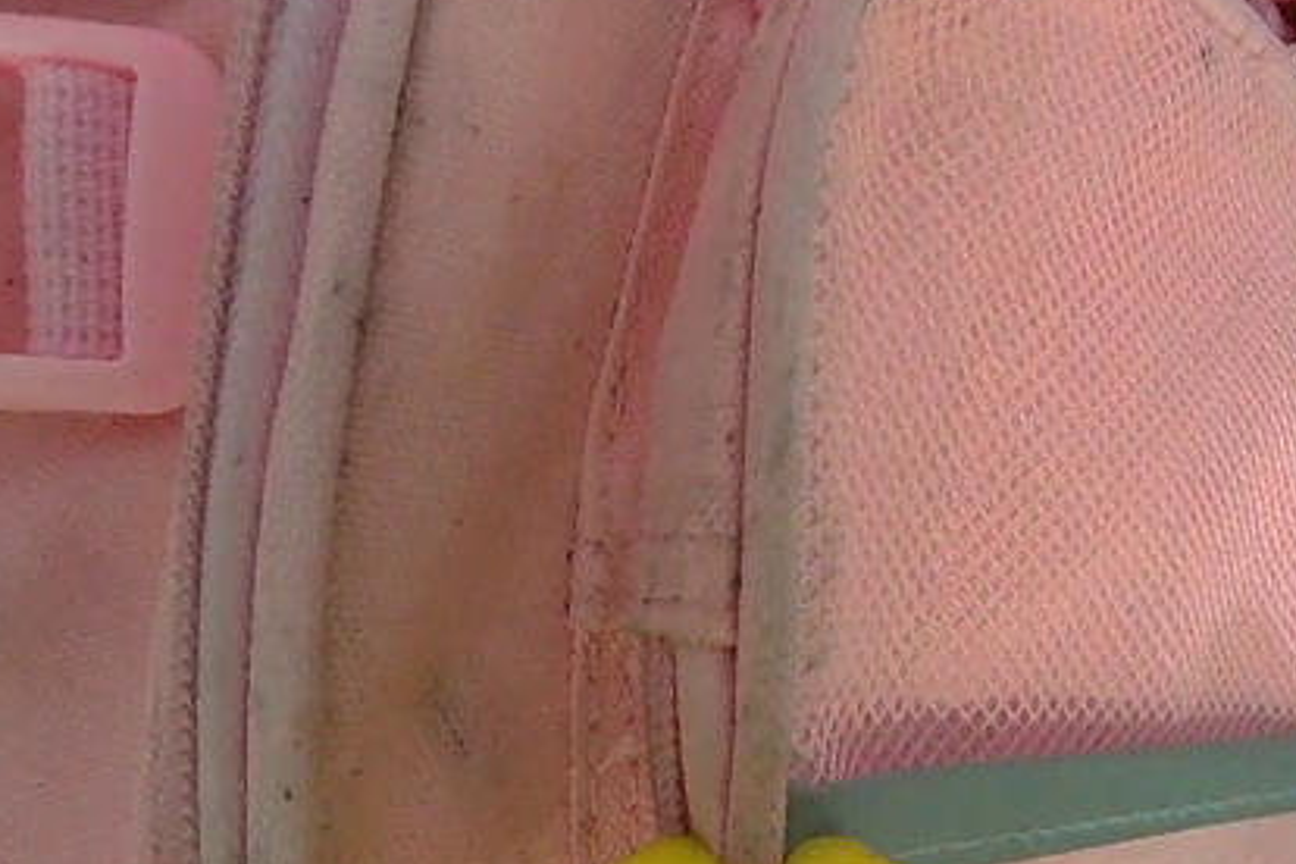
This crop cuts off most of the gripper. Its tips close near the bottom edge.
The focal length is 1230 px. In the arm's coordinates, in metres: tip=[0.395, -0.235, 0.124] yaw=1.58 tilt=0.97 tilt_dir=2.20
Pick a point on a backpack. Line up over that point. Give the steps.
Backpack: at (777, 189)
Spot straight below the gripper: (752, 837)
Error right in the picture ≈ 0.005 m
Error up in the picture ≈ 0.052 m
Picture right, in the arm's axes = (cos(yaw), sin(yaw)) = (cos(1.58), sin(1.58)) = (-0.009, 1.000)
Picture up, in the arm's axes = (-sin(yaw), cos(yaw)) = (-1.000, -0.009)
Move = error right × picture right + error up × picture up = 0.005 × (-0.009, 1.000) + 0.052 × (-1.000, -0.009) = (-0.052, 0.005) m
New position = tip + move = (0.395, -0.235) + (-0.052, 0.005) = (0.343, -0.230) m
Distance to move = √((-0.052)² + 0.005²) = 0.052 m
Lined up already (within 0.02 m)? 0.052 ≥ 0.02, so no
